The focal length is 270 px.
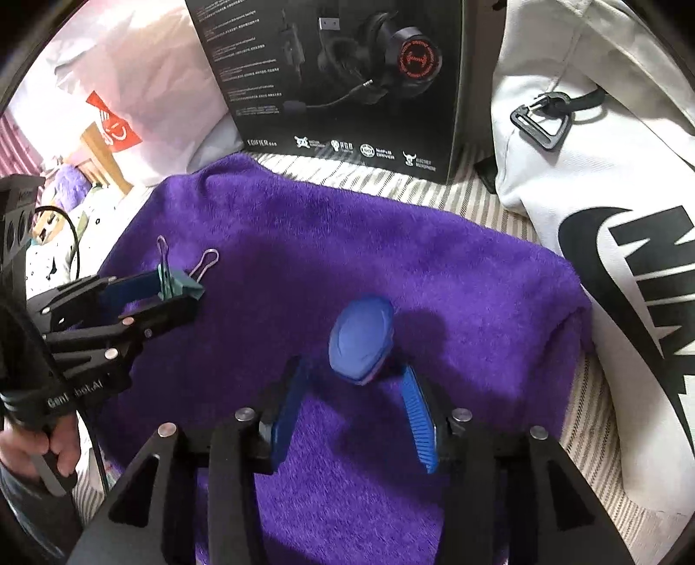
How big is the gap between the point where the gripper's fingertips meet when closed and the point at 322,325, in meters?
0.03

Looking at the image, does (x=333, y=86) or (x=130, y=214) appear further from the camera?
(x=130, y=214)

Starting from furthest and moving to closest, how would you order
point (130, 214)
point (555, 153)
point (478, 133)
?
point (130, 214) → point (478, 133) → point (555, 153)

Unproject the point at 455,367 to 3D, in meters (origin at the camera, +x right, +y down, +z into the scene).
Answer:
(0.050, 0.035, 0.120)

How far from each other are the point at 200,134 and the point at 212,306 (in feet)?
0.63

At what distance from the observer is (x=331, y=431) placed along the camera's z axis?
116 mm

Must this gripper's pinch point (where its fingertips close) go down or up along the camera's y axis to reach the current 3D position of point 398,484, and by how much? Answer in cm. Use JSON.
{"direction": "down", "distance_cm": 5.1}

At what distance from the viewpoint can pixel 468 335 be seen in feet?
0.41

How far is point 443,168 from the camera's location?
0.17 metres

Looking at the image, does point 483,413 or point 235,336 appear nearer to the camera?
point 483,413

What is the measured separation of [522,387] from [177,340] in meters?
0.20

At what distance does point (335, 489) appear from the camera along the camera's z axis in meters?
0.10

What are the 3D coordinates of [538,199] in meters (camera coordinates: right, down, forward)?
(0.101, -0.053, 0.114)

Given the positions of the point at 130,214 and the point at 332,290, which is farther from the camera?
the point at 130,214

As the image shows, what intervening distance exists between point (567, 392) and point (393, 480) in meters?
0.09

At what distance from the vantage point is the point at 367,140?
0.18 m

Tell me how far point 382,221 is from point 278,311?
7.6 centimetres

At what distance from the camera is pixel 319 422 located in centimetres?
11.9

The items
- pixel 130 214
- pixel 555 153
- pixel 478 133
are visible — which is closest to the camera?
pixel 555 153

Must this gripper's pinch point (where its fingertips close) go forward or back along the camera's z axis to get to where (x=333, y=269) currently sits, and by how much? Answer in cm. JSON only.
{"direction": "forward", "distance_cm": 2.3}

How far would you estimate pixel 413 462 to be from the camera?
0.341 ft

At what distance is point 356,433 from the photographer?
0.11 m

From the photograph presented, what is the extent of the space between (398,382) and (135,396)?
0.594ft

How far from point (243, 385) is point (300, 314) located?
2.01 inches

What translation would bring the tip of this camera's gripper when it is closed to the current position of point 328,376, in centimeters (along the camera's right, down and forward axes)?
(-1.4, 0.4, -0.1)

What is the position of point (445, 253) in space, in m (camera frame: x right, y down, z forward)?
(0.047, -0.021, 0.129)

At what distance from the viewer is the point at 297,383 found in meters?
0.10
